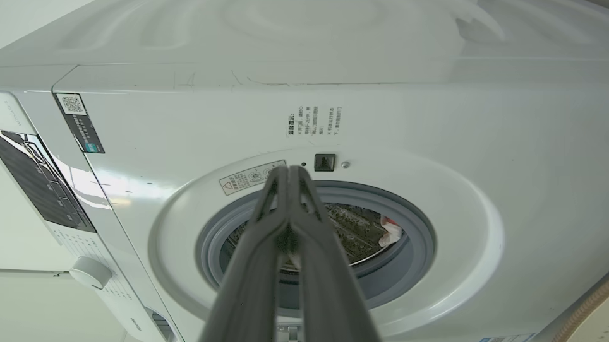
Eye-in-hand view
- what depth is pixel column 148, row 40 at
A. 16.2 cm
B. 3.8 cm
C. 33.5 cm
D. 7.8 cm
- C
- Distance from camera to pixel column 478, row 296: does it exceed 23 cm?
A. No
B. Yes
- B
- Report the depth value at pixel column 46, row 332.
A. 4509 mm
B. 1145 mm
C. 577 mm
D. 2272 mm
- B
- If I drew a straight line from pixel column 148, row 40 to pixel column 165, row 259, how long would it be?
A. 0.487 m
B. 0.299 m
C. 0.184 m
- B
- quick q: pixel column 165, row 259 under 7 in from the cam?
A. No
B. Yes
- A
